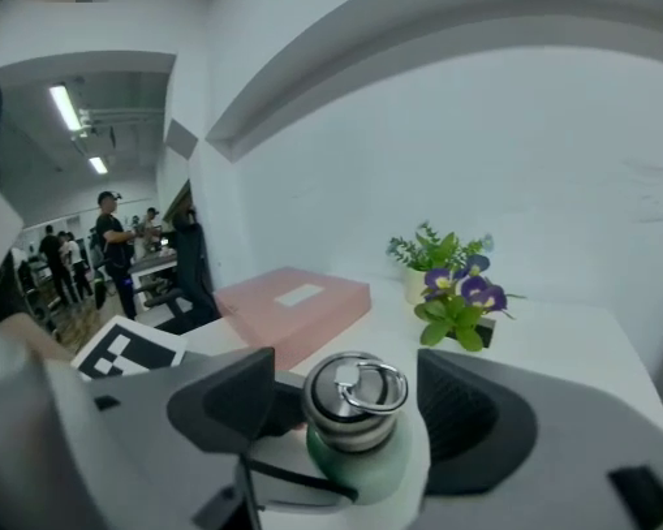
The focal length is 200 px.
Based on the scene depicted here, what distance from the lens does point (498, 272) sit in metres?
0.36

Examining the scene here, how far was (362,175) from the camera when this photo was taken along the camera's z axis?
522 millimetres

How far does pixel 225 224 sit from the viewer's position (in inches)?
41.38

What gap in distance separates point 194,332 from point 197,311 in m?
1.04

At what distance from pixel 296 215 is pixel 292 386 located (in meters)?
0.68

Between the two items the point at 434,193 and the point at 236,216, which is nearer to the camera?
the point at 434,193

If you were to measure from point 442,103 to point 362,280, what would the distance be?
51.5 centimetres

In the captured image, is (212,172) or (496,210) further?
(212,172)

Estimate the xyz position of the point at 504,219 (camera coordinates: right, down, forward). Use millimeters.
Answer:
(370, -93, 326)

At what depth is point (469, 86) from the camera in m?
0.27

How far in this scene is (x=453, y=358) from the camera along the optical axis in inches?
2.95

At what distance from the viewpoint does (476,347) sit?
16.1 cm

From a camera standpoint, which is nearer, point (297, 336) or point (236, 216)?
point (297, 336)

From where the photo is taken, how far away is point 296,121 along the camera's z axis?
2.030 feet

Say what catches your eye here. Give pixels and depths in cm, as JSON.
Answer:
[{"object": "steel lid", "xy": [352, 403], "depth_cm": 8.3}]

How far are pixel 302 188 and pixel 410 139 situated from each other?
1.373ft

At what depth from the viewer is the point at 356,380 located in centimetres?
9.0

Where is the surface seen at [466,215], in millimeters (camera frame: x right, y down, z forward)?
(306, -109, 379)
